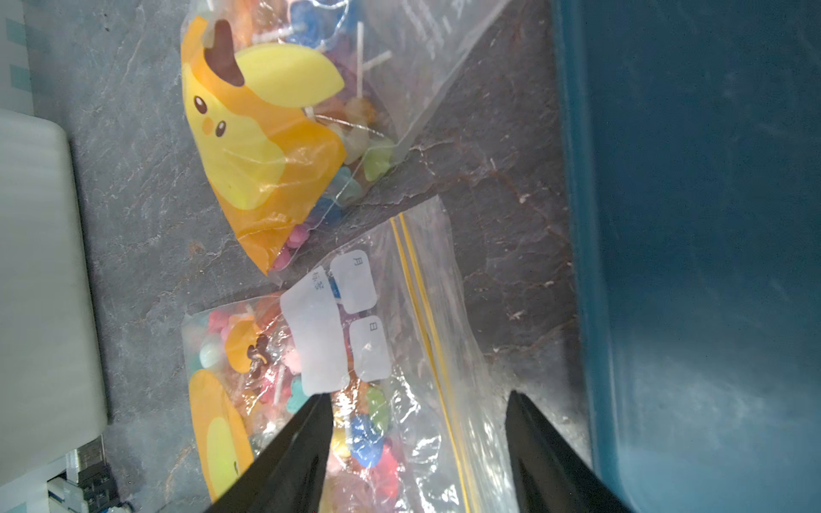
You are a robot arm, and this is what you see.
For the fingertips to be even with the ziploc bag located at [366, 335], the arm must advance 4.9 cm.
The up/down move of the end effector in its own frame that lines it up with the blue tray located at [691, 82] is 9.1 cm up.
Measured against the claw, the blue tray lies right.
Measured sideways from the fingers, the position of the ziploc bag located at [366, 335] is 2.5 cm left.
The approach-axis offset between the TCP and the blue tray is 4.8 cm.
